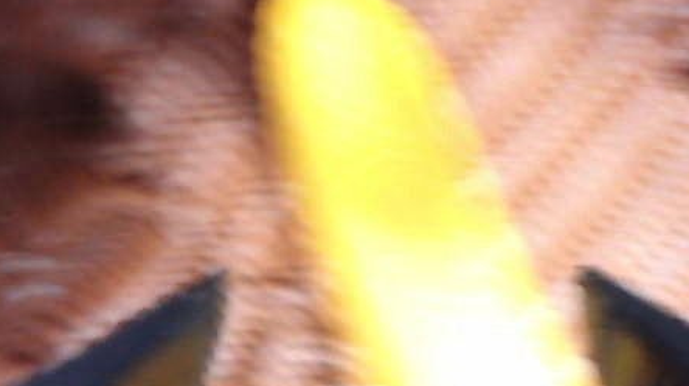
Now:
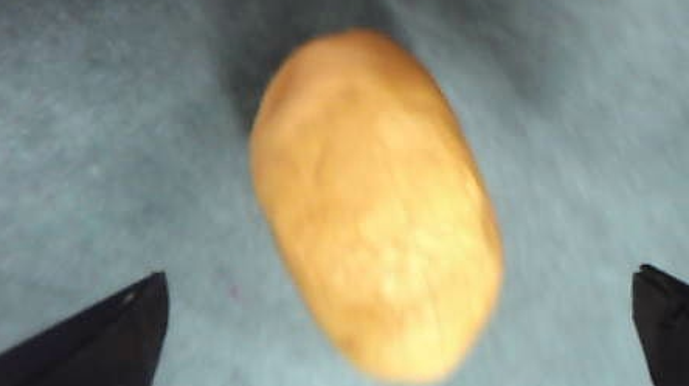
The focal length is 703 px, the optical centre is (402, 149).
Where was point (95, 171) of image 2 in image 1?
out of view
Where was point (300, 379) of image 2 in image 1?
out of view
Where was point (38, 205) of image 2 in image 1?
out of view
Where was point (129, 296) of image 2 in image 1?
on the gripper
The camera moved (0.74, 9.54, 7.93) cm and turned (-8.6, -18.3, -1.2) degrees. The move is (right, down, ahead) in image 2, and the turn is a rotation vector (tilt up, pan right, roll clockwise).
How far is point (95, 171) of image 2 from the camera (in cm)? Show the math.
Same point in image 1: out of view, so can't triangulate
Depth ~ 21.1 cm
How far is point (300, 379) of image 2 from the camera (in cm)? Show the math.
Same point in image 1: out of view, so can't triangulate
Depth ~ 22.3 cm
